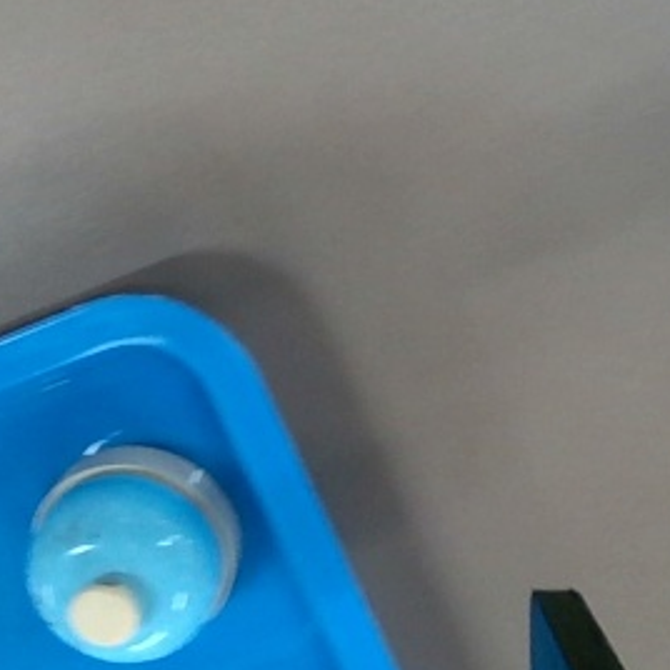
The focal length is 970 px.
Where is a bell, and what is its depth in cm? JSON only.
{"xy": [131, 556], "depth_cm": 27.6}
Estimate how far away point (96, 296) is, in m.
0.295
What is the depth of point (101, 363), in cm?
29.9
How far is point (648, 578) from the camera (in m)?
0.301
